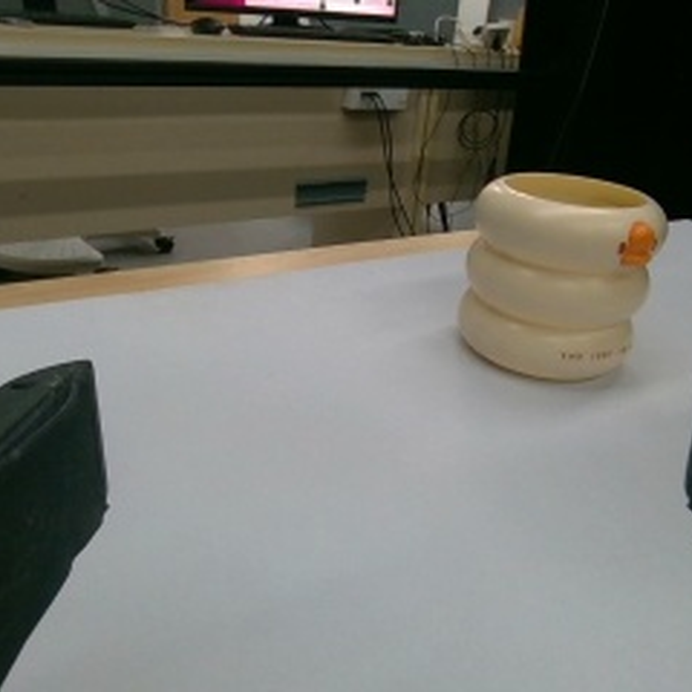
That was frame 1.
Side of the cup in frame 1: right.
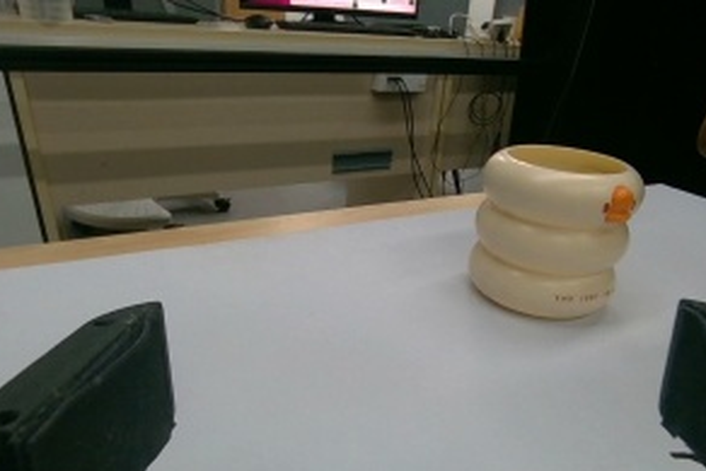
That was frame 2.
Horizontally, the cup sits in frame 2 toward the right.
